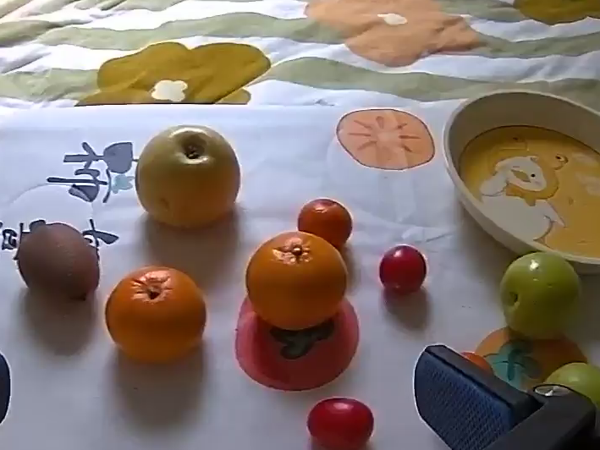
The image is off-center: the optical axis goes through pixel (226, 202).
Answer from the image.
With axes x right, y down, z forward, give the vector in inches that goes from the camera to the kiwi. (-3.9, 1.2, 15.3)
